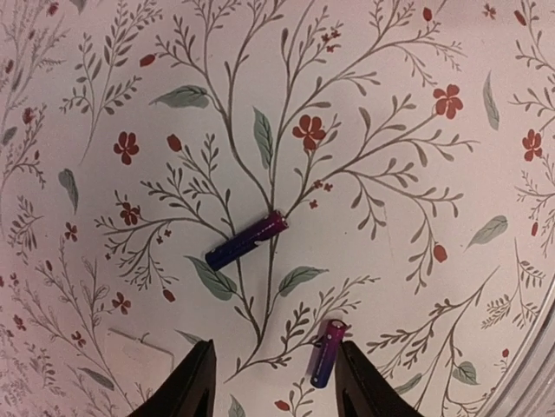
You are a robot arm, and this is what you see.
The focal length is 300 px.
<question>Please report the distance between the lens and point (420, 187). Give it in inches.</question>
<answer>5.2 in</answer>
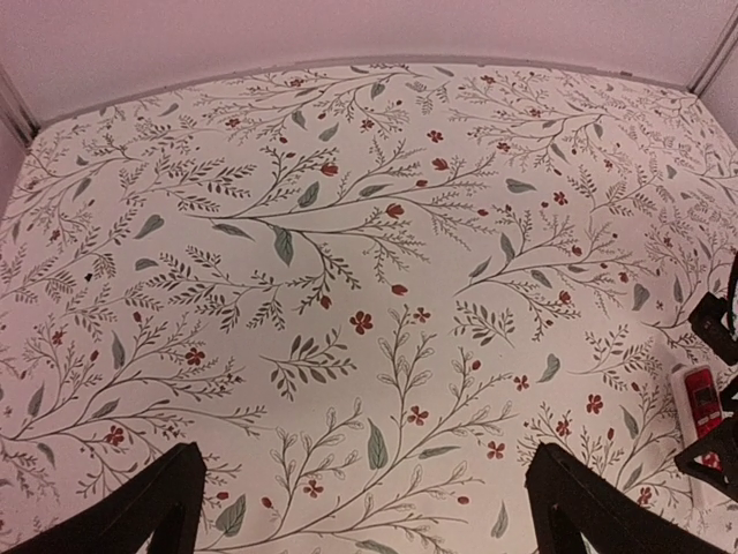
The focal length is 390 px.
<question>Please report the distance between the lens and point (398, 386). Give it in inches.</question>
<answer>10.5 in</answer>
